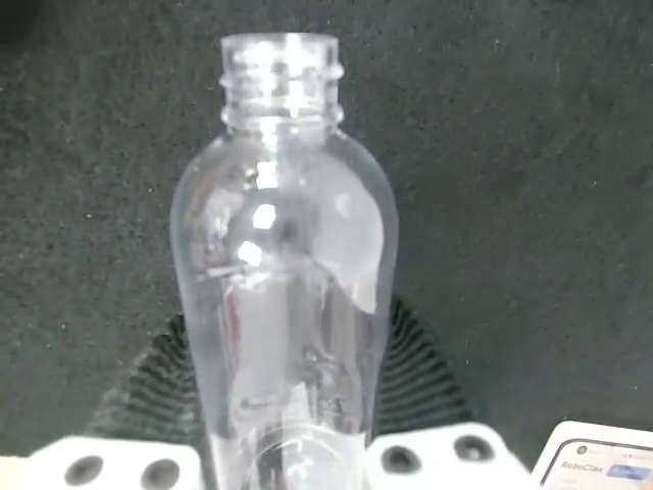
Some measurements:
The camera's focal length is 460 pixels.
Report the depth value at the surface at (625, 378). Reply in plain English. Somewhere near 22.4 centimeters.
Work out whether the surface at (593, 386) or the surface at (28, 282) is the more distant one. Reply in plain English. I think the surface at (593, 386).
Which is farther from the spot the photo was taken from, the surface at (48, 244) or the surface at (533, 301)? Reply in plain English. Probably the surface at (533, 301).
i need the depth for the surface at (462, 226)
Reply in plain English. Estimated at 19.3 centimeters.
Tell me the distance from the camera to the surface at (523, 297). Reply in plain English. About 20.6 centimeters.
